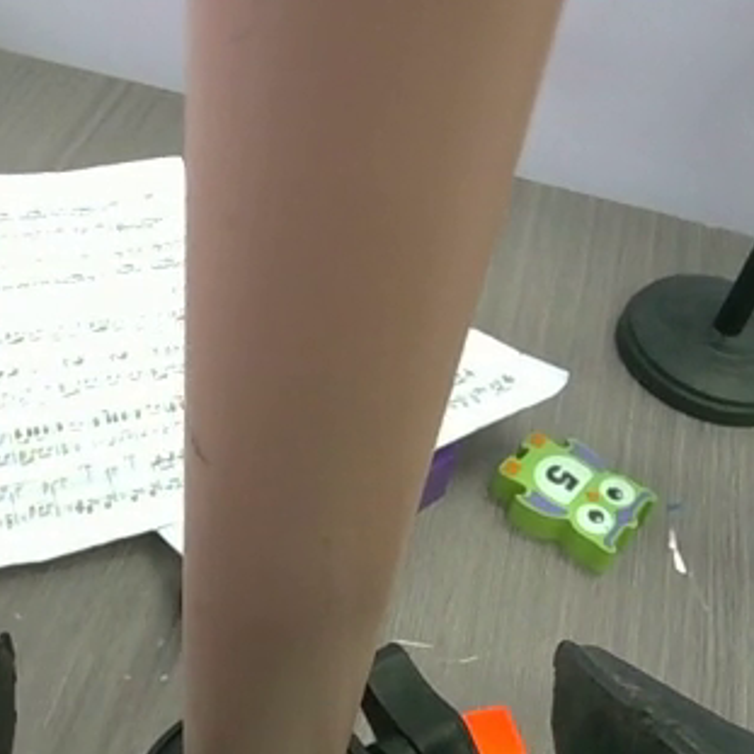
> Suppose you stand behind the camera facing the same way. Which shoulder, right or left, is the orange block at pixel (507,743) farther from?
left
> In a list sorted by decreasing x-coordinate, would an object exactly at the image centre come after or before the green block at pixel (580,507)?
after
